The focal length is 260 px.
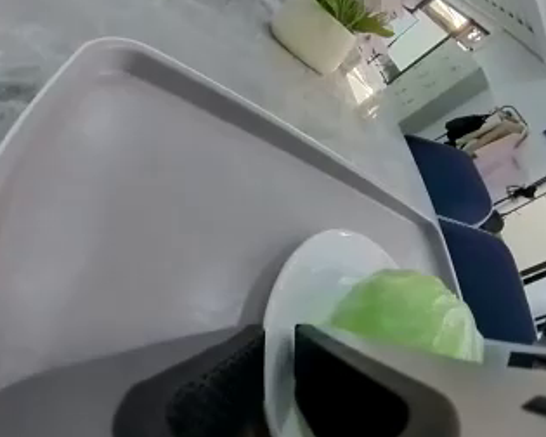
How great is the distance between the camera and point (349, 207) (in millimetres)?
219

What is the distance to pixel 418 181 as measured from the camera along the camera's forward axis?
1.513 feet

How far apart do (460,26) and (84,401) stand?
5.792 metres

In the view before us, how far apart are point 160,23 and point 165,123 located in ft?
0.444

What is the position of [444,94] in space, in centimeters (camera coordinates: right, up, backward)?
(238.4, 170.1, -299.7)

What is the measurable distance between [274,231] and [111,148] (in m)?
0.098

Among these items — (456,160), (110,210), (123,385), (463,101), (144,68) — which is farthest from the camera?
(463,101)

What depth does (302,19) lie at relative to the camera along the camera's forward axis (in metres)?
0.296

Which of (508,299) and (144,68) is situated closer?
(144,68)

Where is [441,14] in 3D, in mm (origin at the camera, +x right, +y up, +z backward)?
(3244, 3904, -3657)

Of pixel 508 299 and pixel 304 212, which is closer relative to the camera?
pixel 304 212

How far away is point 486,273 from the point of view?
39.5 centimetres

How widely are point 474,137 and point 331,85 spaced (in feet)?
10.286

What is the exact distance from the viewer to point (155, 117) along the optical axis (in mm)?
131

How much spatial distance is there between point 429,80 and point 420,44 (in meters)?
1.375

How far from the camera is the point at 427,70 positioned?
327.5 cm

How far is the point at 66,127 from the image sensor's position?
97mm

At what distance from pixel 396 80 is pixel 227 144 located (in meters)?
4.698

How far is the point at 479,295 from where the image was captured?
1.232 ft

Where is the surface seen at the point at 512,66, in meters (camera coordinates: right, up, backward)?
(3.333, 2.068, -2.497)

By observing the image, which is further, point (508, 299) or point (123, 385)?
point (508, 299)

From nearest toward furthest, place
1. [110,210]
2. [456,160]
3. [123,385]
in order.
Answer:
[123,385]
[110,210]
[456,160]

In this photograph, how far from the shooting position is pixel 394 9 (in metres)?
0.258
